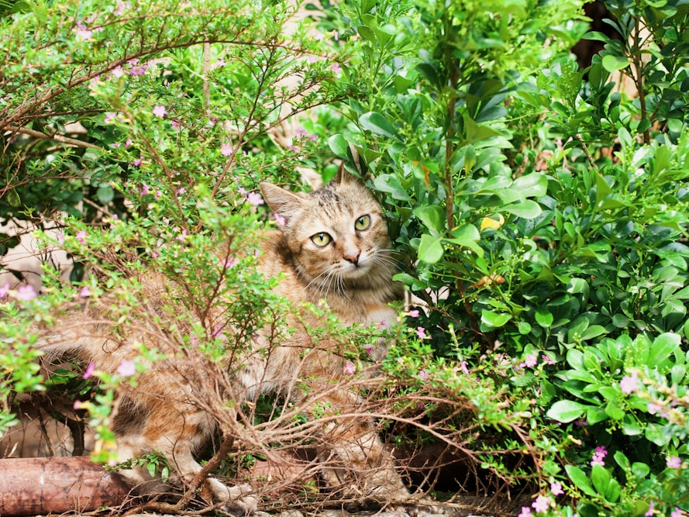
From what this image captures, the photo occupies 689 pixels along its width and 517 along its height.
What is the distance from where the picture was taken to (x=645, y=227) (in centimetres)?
215

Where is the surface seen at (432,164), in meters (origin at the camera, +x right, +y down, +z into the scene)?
(0.26, -0.28, 1.85)

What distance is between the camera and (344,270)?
286 centimetres

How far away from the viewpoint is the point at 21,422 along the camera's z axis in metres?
3.21

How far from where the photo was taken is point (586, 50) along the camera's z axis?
485 cm

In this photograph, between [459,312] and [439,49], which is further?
[459,312]

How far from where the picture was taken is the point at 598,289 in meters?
2.31

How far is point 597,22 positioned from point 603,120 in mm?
2814

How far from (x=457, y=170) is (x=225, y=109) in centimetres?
124

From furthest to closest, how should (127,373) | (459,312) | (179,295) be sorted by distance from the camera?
(459,312) > (179,295) > (127,373)

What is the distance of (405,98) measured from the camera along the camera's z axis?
7.00 feet

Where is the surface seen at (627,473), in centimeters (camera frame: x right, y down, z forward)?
(87, 66, 194)

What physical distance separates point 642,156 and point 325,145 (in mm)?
1687

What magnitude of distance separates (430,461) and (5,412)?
1.67 meters

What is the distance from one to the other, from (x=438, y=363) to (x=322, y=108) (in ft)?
7.65

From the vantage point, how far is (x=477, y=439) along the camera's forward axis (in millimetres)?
2379

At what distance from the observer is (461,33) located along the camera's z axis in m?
1.63

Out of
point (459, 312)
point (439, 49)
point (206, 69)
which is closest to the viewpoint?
point (439, 49)

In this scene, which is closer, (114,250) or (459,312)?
(114,250)

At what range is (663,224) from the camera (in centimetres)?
189

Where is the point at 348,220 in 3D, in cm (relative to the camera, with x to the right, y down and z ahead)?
(2, -18, 296)

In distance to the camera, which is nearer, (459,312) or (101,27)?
(101,27)

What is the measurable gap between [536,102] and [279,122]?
110cm
